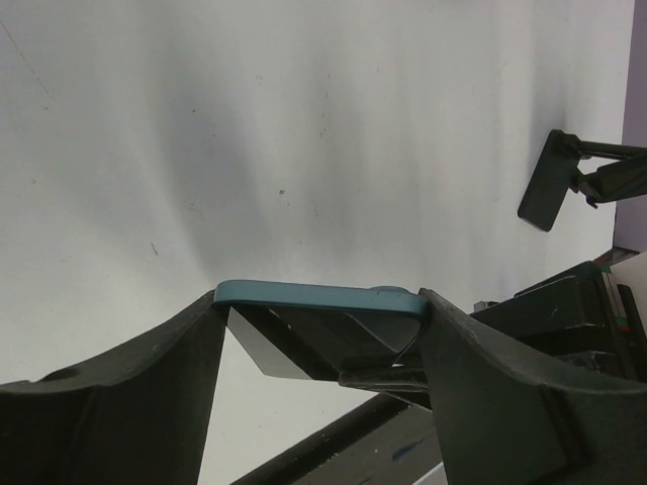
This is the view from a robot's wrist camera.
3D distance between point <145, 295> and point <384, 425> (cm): 30.3
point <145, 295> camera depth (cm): 28.4
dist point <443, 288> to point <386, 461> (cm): 21.4
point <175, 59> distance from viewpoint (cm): 25.7
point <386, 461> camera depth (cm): 45.9
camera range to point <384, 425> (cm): 44.3
